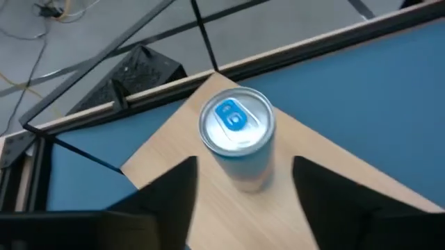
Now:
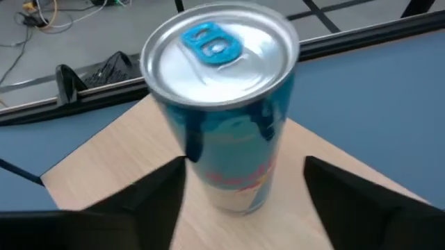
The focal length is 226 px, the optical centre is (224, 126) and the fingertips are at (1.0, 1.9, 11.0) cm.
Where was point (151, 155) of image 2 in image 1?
[193, 151]
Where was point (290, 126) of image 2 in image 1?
[291, 123]
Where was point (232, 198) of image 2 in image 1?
[250, 184]
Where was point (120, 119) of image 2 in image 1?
[166, 124]
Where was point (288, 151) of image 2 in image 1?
[289, 143]
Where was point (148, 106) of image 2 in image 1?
[185, 111]
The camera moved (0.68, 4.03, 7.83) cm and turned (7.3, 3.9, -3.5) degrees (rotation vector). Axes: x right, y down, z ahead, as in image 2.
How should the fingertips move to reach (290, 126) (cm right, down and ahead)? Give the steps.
In image 1: (291, 123)
Lens distortion: small
With the camera's turn undone = (291, 123) rotated by (-7.3, -3.9, 3.5) degrees = (274, 155)
Disparity in y = 155 - 126 = 29 px
Pixels from centre = 155 - 126 = 29 px
Depth = (focal length * move down - pixels from centre * move ahead) / disparity = (226 * 4.03 - 29 * 7.83) / 29 = (910.78 - 227.07) / 29 = 683.71 / 29 = 23.6 cm
Right of the camera = (x - centre x) * depth / focal length = (290 - 224) * 23.6 / 226 = 6.9 cm
Down from the camera = (y - centre y) * depth / focal length = (126 - 126) * 23.6 / 226 = 0.0 cm
Offset = (right, down, depth) - fingertips = (6.9, 0.0, 23.6) - (1.0, 1.9, 11.0) = (5.9, -1.9, 12.6) cm
Between the fingers? no
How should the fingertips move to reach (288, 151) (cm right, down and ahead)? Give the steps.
In image 1: (289, 143)
Lens distortion: small
With the camera's turn undone = (289, 143) rotated by (-7.3, -3.9, 3.5) degrees = (272, 175)
Disparity in y = 175 - 151 = 24 px
Pixels from centre = 175 - 126 = 49 px
Depth = (focal length * move down - pixels from centre * move ahead) / disparity = (226 * 4.03 - 49 * 7.83) / 24 = (910.78 - 383.67) / 24 = 527.11 / 24 = 22.0 cm
Right of the camera = (x - centre x) * depth / focal length = (288 - 224) * 22.0 / 226 = 6.2 cm
Down from the camera = (y - centre y) * depth / focal length = (151 - 126) * 22.0 / 226 = 2.4 cm
Offset = (right, down, depth) - fingertips = (6.2, 2.4, 22.0) - (1.0, 1.9, 11.0) = (5.2, 0.5, 11.0) cm
Between the fingers? no
